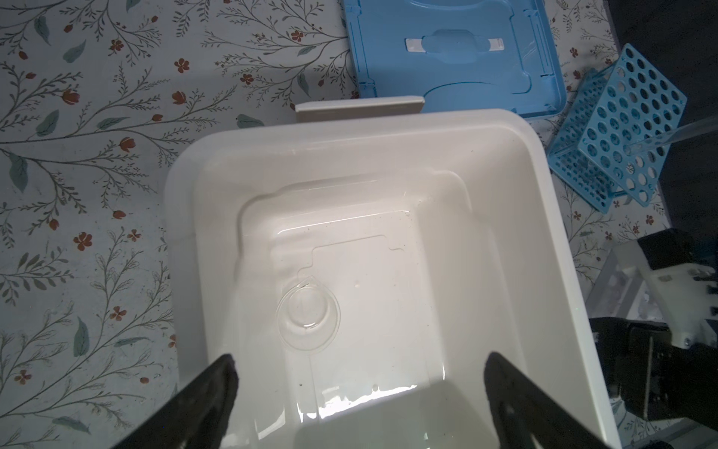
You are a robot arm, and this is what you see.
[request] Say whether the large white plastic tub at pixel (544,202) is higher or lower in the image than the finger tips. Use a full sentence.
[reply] In the image, the large white plastic tub at pixel (544,202) appears higher than the finger tips.
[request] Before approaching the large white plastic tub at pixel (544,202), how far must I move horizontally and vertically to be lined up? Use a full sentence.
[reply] The lateral and vertical move bringing the gripper in line with the large white plastic tub is 12.8 cm to the right and 2.3 cm up.
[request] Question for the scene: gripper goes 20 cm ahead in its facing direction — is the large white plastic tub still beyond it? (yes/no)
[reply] No.
